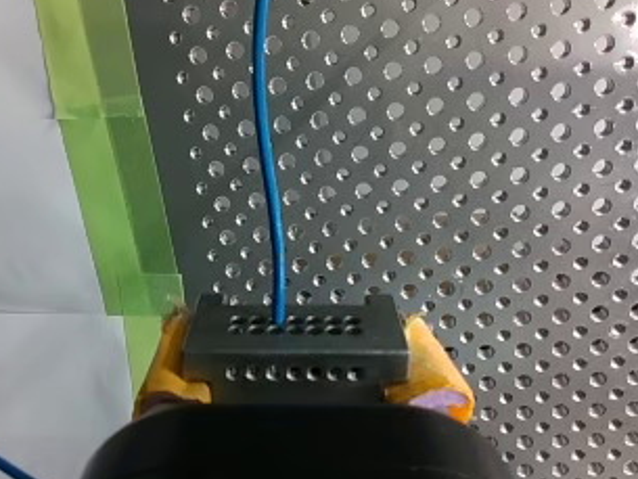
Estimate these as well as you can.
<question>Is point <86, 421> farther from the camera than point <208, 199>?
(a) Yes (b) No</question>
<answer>a</answer>
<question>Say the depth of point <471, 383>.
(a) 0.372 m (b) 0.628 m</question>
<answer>a</answer>
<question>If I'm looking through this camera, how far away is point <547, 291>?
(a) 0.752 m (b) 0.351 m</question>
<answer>b</answer>
